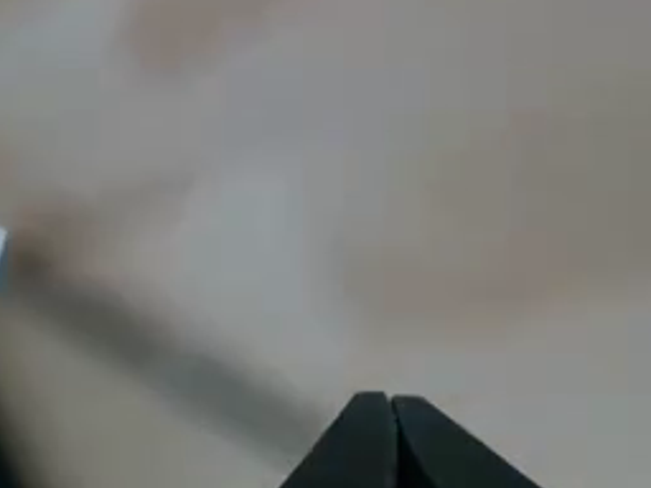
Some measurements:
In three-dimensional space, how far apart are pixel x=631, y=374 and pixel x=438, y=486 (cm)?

approx. 9.9 centimetres

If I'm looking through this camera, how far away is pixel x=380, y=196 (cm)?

approx. 16.6 centimetres

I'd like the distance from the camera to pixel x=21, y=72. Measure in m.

approx. 0.186 metres

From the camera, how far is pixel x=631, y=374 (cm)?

approx. 15.9 centimetres

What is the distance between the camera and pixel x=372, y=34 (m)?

approx. 0.159 metres

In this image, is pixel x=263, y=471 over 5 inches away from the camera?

yes

